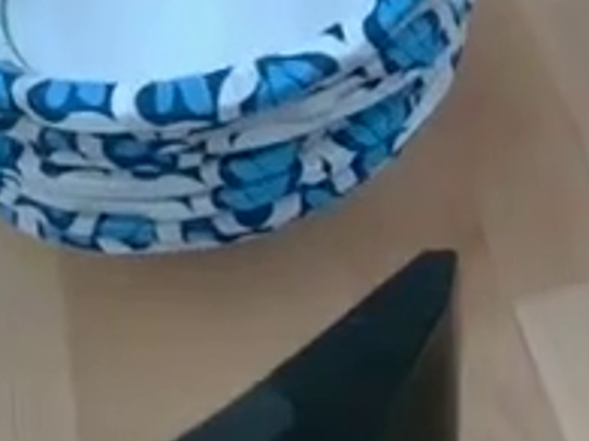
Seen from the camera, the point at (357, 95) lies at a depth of twenty-seven centimetres.
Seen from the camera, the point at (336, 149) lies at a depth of twenty-eight centimetres.
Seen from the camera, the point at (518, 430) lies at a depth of twenty-eight centimetres.
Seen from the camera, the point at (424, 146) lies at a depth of thirty-five centimetres.
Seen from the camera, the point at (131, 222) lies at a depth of twenty-nine centimetres.
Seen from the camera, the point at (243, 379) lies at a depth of thirty-one centimetres.
